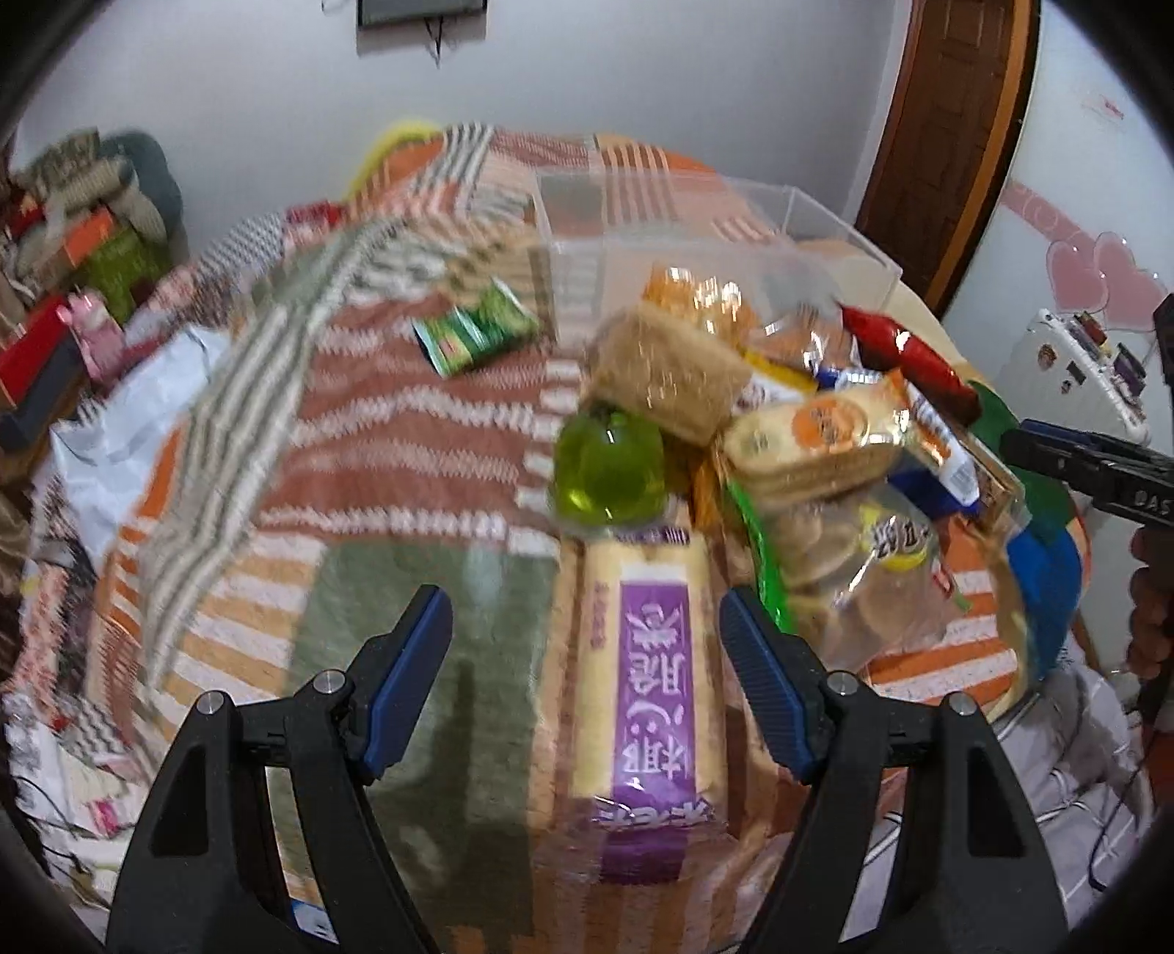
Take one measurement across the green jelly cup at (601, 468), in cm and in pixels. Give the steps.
Physical size: about 4.5 cm
Edges: (553, 468), (666, 468)
Apparent size = 666 - 553 = 113 px
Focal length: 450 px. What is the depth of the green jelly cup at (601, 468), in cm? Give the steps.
Depth = focal length * physical size / apparent size = 450 * 4.5 / 113 = 17.9 cm
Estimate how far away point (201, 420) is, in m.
0.229
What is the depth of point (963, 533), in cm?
18.1
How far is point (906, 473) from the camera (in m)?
0.149
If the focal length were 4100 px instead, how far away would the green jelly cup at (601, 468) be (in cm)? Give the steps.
Depth = focal length * physical size / apparent size = 4100 * 4.5 / 113 = 163.3 cm
